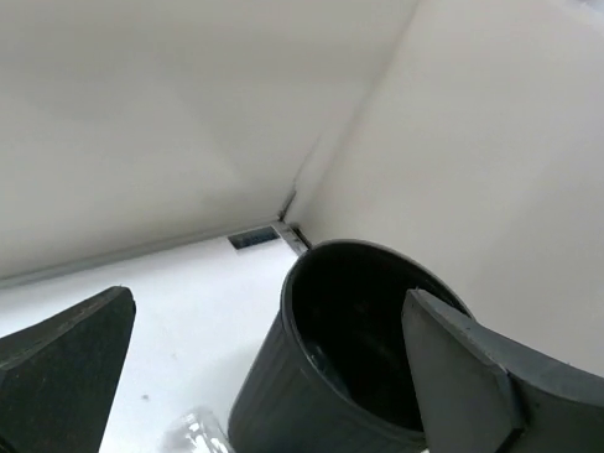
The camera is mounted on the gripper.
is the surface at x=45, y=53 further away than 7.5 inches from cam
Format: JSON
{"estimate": true}
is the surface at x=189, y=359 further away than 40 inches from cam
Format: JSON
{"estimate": false}
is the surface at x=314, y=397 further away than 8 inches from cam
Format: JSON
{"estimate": true}
